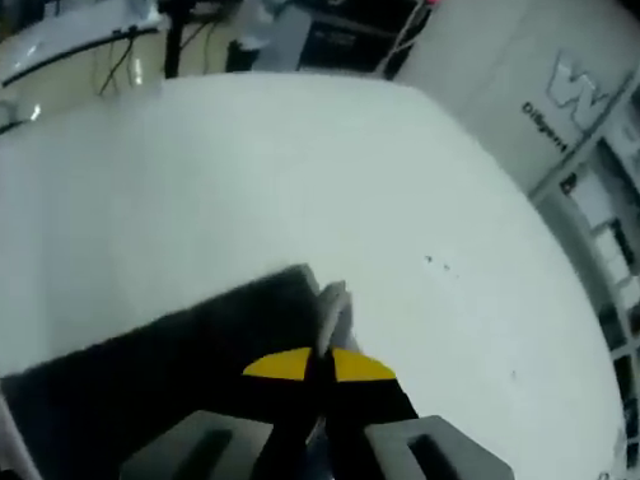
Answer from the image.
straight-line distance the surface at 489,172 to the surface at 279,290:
26 inches
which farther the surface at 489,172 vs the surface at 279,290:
the surface at 489,172
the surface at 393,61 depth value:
80 inches
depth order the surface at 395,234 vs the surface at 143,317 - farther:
the surface at 395,234
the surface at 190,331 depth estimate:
7 inches
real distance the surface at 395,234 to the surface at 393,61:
95 inches
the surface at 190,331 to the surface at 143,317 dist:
2 inches
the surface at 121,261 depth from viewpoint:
8 inches
